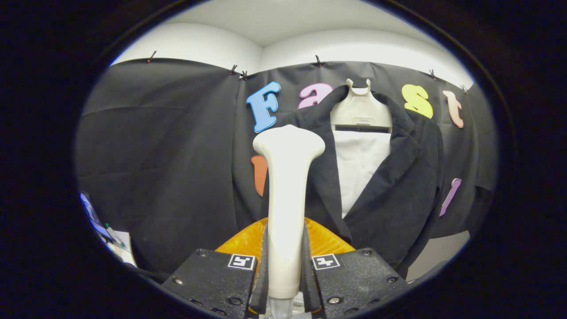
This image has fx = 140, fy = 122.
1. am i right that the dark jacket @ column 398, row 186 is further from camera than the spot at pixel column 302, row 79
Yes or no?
No
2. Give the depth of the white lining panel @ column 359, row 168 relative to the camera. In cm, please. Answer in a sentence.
Looking through the camera, the white lining panel @ column 359, row 168 is about 25.0 centimetres away.
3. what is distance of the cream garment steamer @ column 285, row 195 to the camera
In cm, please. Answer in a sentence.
The z-distance from the camera to the cream garment steamer @ column 285, row 195 is 12.1 centimetres.
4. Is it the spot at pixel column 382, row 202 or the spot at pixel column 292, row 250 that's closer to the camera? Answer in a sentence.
Of the spot at pixel column 382, row 202 and the spot at pixel column 292, row 250, the camera is closer to the spot at pixel column 292, row 250.
